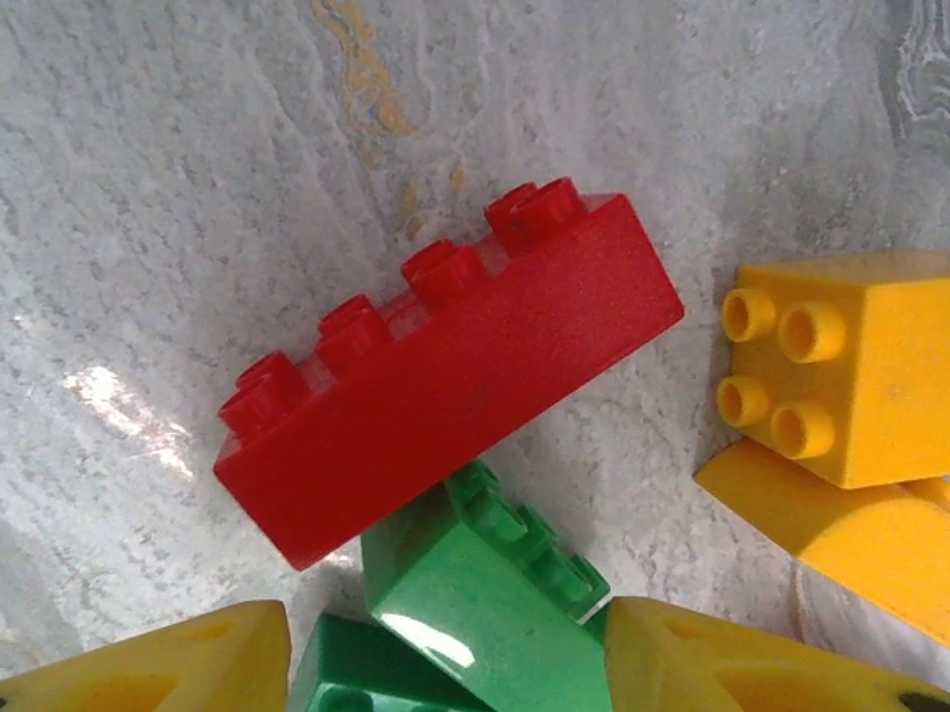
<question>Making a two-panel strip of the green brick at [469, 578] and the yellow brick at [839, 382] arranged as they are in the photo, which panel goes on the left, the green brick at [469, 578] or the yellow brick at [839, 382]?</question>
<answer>The green brick</answer>
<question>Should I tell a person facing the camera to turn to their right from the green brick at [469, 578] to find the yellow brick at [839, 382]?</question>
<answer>No</answer>
